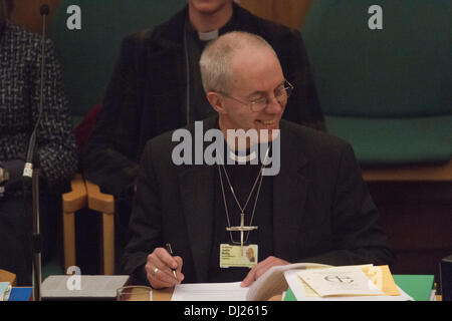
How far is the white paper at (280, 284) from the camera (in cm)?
422.9
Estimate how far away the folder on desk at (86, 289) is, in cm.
437.3
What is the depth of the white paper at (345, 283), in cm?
416.6
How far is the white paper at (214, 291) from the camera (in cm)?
431.4
